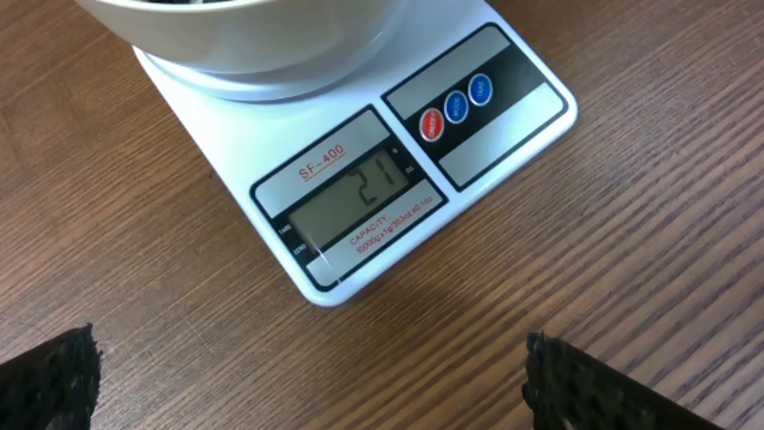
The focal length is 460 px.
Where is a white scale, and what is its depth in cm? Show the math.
Position in the image: (354, 164)
Edges: (226, 185), (482, 1)
Apparent size = √((482 − 226)² + (185 − 1)²) = 315 px
Real size ≈ 15.0 cm
Distance from the camera = focal length × real size / apparent size = 460 × 15.0 / 315 = 21.9 cm
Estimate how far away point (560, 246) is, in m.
0.205
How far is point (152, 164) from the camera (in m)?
0.231
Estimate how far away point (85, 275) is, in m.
0.216
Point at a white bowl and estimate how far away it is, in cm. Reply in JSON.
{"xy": [260, 33], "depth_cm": 14.4}
